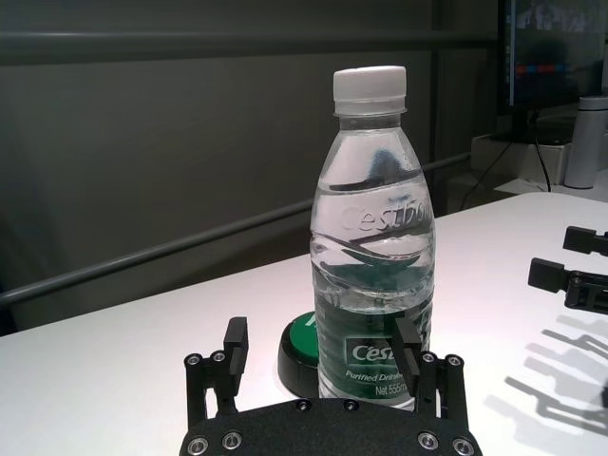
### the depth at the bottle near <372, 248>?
17.5 centimeters

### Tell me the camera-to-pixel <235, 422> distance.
10.0 centimeters

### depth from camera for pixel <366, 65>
107.0 centimeters

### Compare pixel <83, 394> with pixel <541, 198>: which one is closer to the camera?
pixel <83, 394>

